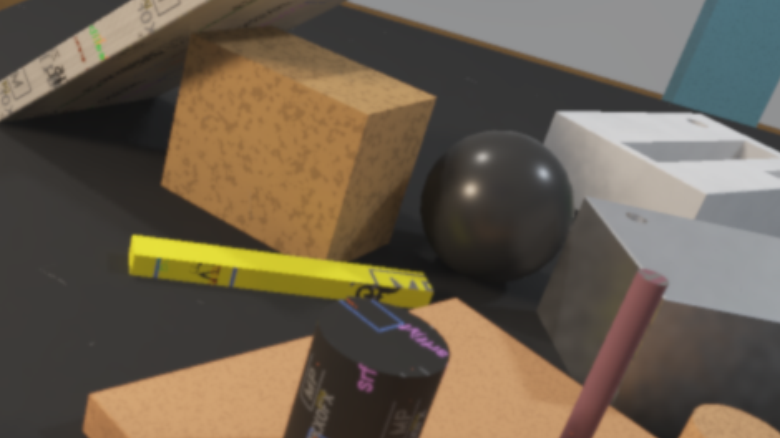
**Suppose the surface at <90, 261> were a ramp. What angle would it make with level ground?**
0°

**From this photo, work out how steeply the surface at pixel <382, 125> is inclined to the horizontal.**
90°

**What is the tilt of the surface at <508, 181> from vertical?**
40°

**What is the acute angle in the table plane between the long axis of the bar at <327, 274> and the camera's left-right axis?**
16°

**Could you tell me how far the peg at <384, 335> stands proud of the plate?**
2 inches

